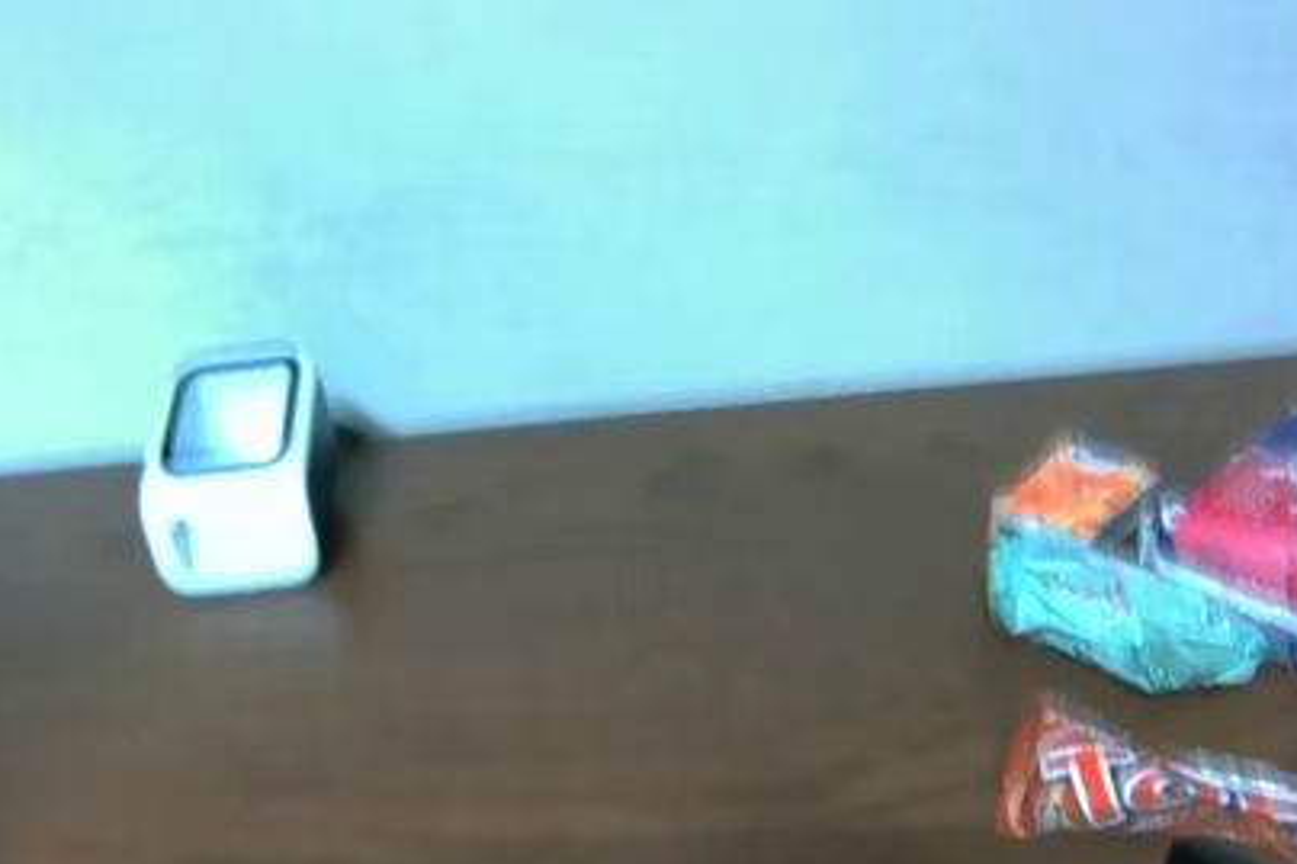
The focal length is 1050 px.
Hey, can you tell me if the green packet is narrower than 80 mm? Return a boolean.
Answer:
true
To place the green packet at the horizontal centre of the image, should we move it left or right?
Answer:
left
